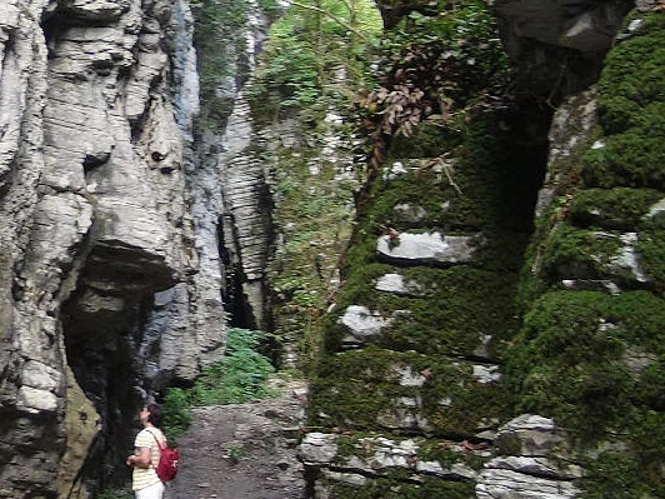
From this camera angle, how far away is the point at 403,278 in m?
6.97

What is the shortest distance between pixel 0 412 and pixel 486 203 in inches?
264

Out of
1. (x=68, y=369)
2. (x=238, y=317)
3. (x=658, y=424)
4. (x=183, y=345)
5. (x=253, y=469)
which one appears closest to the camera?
(x=658, y=424)

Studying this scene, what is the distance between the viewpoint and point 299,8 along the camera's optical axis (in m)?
16.6

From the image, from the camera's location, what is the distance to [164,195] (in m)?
15.4

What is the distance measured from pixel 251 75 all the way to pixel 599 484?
2043 centimetres

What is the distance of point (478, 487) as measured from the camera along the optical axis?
4969mm

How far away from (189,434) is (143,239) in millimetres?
5421

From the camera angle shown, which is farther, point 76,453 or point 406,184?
point 76,453

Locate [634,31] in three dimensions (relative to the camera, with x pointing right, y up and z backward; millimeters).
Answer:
(1355, 1030, -5684)

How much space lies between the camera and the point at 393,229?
7.12 meters

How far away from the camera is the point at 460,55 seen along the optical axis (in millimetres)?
7369

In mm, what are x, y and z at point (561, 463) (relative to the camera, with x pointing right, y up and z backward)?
(872, -847, -5016)

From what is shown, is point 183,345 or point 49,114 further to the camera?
point 183,345

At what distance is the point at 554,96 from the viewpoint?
6.64 meters

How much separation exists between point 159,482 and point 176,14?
350 inches

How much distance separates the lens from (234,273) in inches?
1061

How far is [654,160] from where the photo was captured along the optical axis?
17.5 feet

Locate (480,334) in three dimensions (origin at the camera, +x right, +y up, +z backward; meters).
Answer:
(0.78, -0.46, -6.76)

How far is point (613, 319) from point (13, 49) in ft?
28.7

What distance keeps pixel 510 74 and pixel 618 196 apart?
2.01 meters

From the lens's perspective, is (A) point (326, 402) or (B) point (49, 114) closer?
(A) point (326, 402)

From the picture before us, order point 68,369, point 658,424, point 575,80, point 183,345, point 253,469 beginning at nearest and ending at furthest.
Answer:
point 658,424, point 575,80, point 68,369, point 253,469, point 183,345
